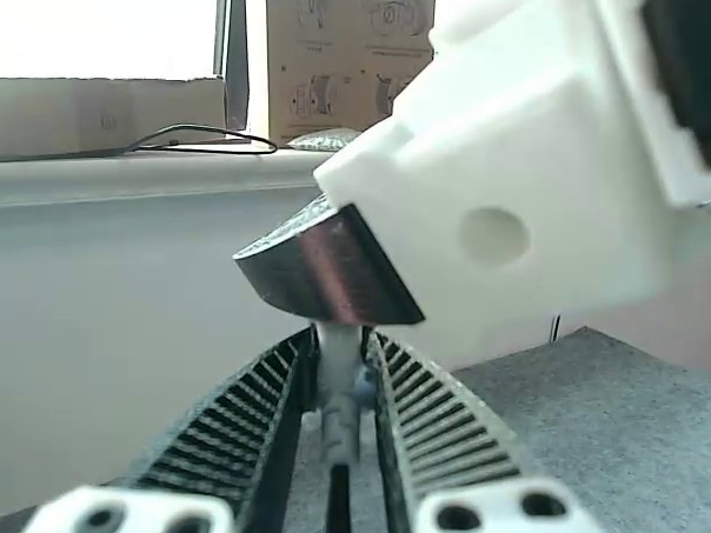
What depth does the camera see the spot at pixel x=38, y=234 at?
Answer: Around 37.6 cm.
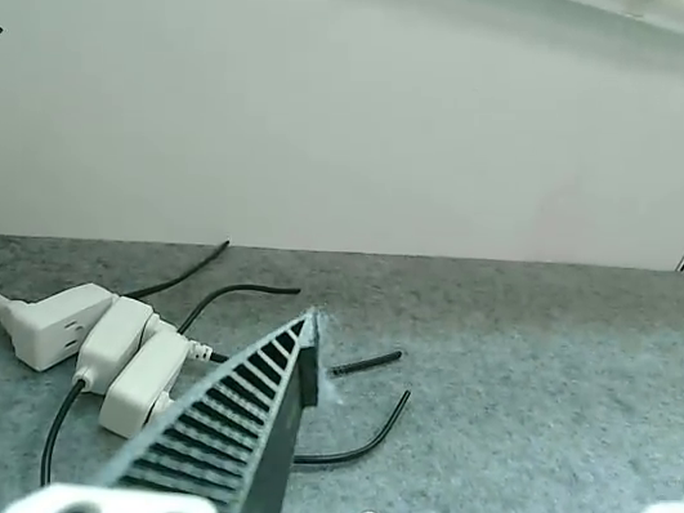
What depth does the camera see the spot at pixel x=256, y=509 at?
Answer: Around 8.9 cm.
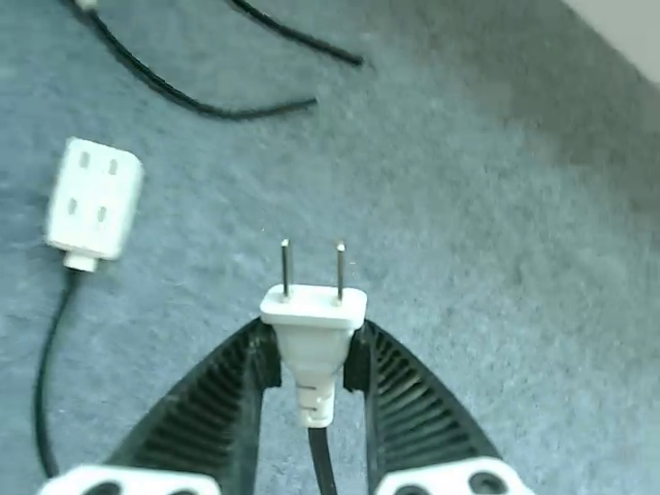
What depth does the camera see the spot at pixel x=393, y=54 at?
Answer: Around 28.5 cm.
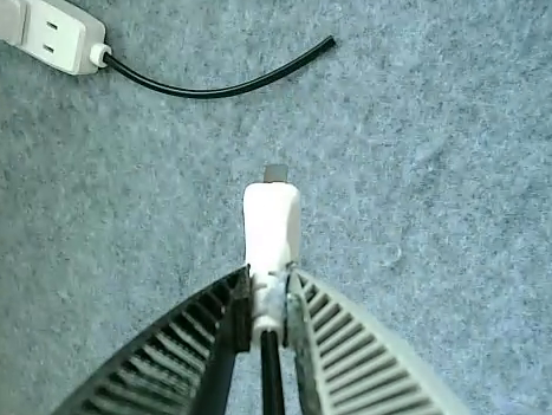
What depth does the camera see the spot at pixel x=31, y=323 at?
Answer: Around 36.4 cm.
